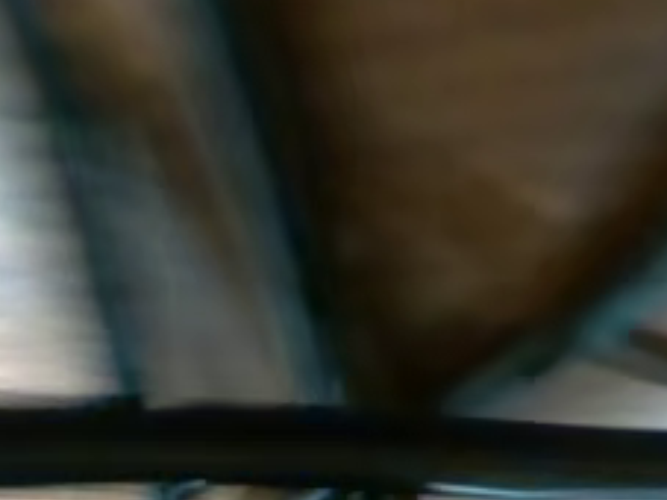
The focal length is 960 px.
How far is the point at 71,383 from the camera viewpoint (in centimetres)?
9.9

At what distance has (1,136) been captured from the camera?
79 mm

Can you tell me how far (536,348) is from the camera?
0.274 feet

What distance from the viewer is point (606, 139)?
0.069m

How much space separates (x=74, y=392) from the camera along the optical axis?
0.327 ft

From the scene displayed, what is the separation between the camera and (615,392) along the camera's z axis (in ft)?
0.278
